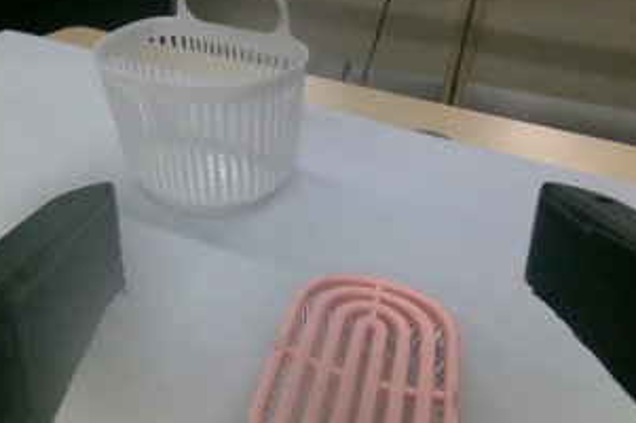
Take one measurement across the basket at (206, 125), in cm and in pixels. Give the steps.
Actual span: about 12.9 cm
Edges: (112, 117), (307, 55)
Span in pixels = sqrt((307 - 112)^2 + (117 - 55)^2) = 205 px
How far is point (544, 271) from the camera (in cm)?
8.7
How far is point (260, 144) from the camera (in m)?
0.282
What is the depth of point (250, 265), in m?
0.264
